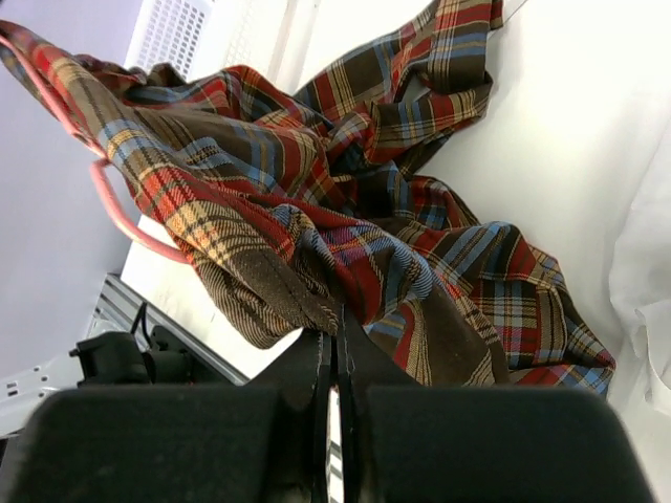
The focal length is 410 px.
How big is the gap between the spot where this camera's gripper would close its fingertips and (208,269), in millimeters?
47

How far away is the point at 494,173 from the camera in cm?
40.0

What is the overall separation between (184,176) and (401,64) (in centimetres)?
33.9

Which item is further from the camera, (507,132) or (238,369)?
(238,369)

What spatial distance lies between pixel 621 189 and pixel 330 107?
32.9cm

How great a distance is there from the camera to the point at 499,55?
417mm

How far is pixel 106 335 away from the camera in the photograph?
1.698 feet

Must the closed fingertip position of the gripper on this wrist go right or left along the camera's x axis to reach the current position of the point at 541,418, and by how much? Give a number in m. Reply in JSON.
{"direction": "right", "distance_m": 0.018}

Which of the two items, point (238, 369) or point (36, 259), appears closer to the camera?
point (238, 369)

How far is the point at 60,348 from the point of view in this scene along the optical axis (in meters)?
0.772

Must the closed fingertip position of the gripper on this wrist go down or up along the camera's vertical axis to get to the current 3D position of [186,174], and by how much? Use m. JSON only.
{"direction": "up", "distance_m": 0.047}

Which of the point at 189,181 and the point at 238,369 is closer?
the point at 189,181

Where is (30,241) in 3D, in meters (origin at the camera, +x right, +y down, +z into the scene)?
(-0.517, -0.024, 0.680)

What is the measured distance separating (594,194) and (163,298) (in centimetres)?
62.3

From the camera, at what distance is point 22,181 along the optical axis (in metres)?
0.644

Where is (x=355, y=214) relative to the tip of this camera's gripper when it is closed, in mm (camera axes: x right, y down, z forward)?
(18, -62, 274)

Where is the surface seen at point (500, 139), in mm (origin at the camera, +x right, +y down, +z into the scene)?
(159, -114, 403)

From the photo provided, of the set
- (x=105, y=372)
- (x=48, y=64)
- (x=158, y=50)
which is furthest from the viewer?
(x=158, y=50)

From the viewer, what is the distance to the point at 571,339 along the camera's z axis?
314mm

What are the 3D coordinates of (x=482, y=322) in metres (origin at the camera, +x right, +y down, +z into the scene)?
(0.103, 0.047, 0.294)

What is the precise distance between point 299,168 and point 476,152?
206 millimetres

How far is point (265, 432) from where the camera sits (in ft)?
0.115

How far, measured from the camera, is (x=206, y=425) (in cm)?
3.2

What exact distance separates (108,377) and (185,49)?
0.565m

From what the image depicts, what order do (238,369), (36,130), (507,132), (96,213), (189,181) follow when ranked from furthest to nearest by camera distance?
(96,213), (36,130), (238,369), (507,132), (189,181)

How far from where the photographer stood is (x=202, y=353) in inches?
23.43

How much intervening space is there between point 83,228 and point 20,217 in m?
0.096
